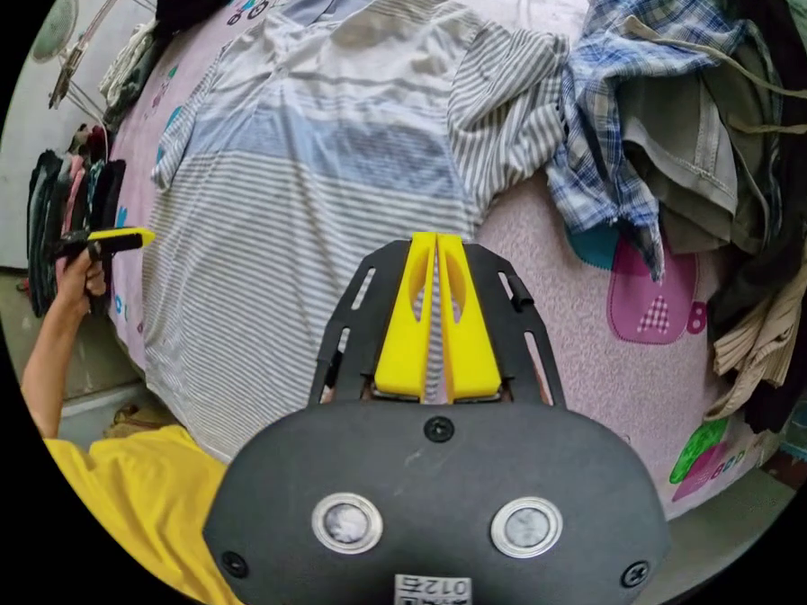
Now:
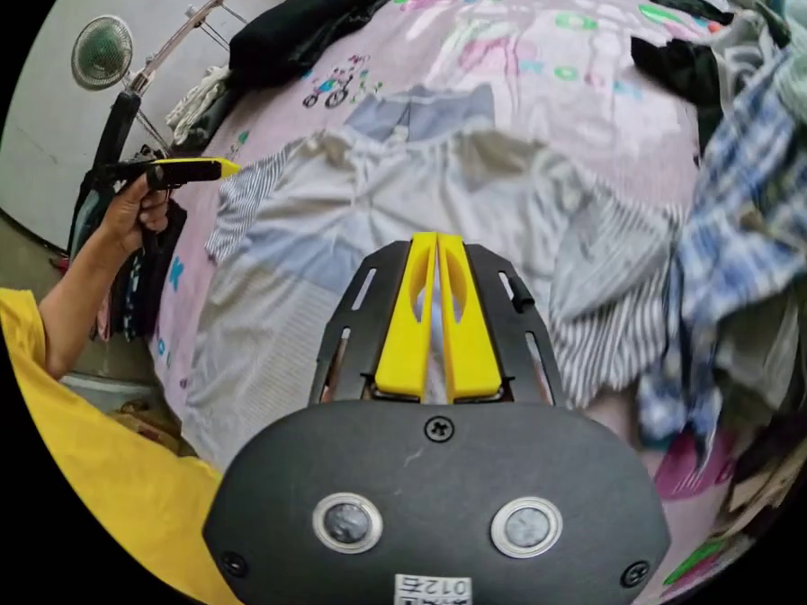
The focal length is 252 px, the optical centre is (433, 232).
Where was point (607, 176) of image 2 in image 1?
[502, 22]
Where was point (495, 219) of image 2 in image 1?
[396, 59]
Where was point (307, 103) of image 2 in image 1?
[231, 22]
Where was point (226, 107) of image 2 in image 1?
[154, 56]
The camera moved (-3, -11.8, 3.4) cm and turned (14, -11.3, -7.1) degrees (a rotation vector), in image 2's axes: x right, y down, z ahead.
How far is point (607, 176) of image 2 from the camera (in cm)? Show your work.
Same point in image 1: (502, 22)
Lens distortion: too large to triangulate
Depth by eye ≈ 23.6 cm
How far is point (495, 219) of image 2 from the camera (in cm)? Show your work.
Same point in image 1: (396, 59)
Lens distortion: too large to triangulate
Depth by eye ≈ 24.6 cm
